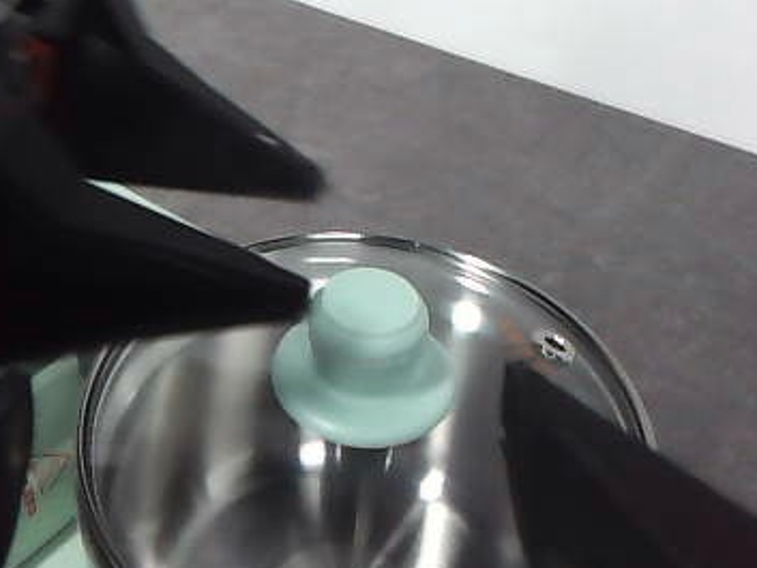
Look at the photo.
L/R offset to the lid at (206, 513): 2 cm to the left
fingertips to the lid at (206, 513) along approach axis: 14 cm
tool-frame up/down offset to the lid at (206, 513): 14 cm down
